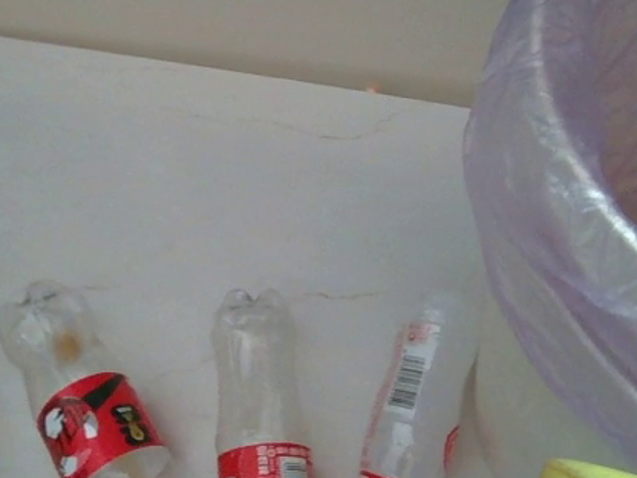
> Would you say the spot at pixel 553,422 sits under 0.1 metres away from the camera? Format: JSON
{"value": false}
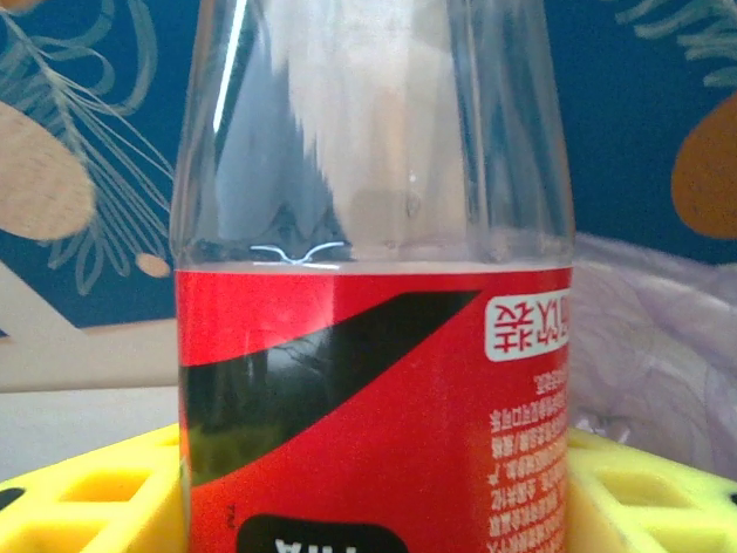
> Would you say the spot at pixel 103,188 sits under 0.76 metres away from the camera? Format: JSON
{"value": true}
